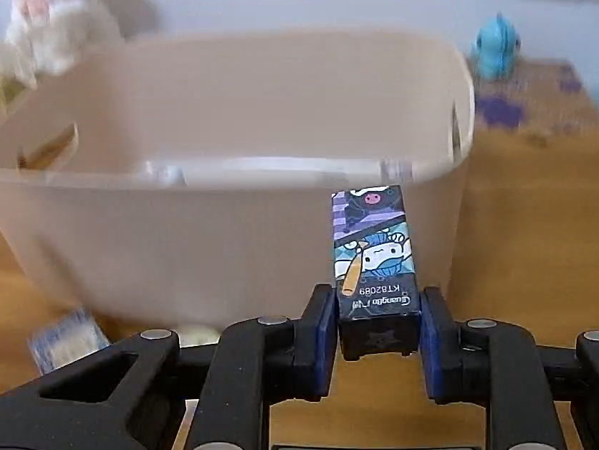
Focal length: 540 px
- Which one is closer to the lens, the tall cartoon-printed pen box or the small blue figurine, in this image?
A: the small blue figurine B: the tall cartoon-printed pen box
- B
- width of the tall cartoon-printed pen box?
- 2.1 cm
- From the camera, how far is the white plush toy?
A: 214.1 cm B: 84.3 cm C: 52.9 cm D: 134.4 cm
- C
